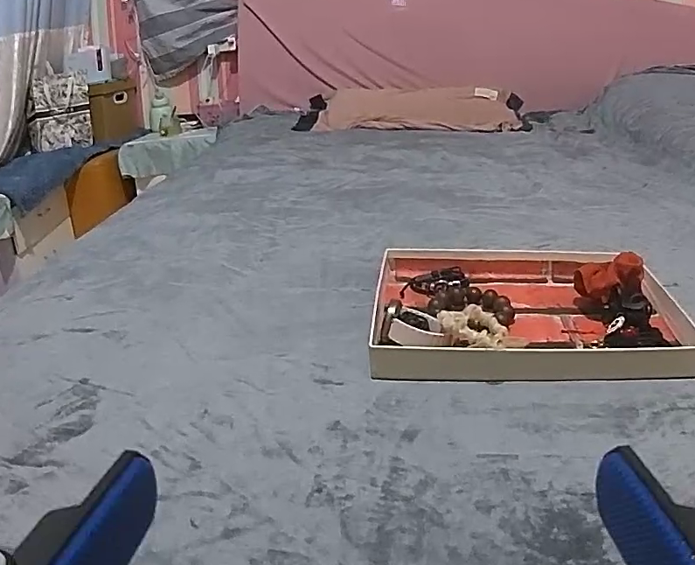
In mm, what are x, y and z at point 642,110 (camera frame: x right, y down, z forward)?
(939, -559, 1483)

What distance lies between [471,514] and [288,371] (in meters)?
0.228

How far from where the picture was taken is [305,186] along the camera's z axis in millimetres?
1078

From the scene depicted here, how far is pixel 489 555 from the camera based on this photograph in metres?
0.293

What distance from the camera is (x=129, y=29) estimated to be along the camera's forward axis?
2075 mm

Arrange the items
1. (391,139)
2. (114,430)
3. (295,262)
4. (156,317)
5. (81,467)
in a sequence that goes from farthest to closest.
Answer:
(391,139) → (295,262) → (156,317) → (114,430) → (81,467)

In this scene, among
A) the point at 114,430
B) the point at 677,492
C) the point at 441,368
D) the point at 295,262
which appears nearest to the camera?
the point at 677,492

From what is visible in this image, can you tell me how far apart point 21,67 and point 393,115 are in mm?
1458

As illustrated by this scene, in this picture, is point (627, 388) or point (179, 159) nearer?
point (627, 388)

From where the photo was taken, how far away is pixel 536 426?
40.1cm

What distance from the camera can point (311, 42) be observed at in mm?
1945

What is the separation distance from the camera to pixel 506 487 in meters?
0.344

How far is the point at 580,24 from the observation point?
178.6 cm

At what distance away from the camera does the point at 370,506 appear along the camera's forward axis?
13.41 inches

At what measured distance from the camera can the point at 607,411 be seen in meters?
0.408

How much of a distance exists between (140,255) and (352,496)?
559mm

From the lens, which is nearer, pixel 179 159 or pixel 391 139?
pixel 391 139

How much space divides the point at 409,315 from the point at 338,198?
50.0 centimetres

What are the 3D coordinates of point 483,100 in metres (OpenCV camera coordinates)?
(0.492, -0.668, 1.846)

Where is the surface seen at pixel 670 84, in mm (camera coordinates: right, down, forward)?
(1122, -703, 1549)

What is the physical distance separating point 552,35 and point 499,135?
0.653 meters

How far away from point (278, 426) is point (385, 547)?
0.149 meters

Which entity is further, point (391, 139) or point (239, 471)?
point (391, 139)
